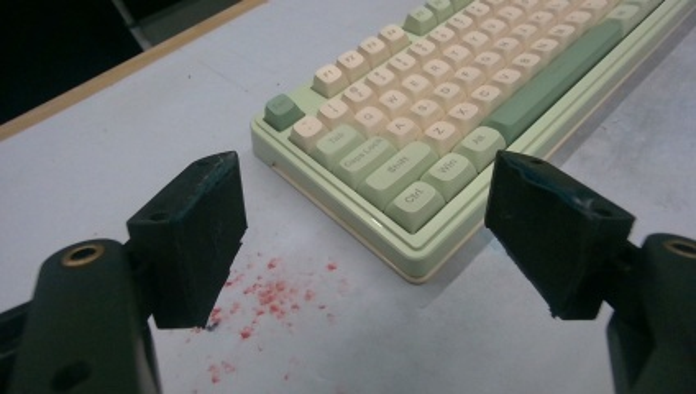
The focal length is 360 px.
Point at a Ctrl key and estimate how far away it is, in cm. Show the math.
Location: (416, 204)
Edges: (399, 222), (432, 189)
Apparent span = sqrt((432 - 399)^2 + (222 - 189)^2) = 47 px
Actual span: about 2.1 cm
Distance from the camera = focal length * actual span / apparent span = 360 * 2.1 / 47 = 16.1 cm
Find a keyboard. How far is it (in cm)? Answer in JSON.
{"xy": [471, 81], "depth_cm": 20.2}
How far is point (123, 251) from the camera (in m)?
0.072
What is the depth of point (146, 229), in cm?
7.1
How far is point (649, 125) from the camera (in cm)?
19.4
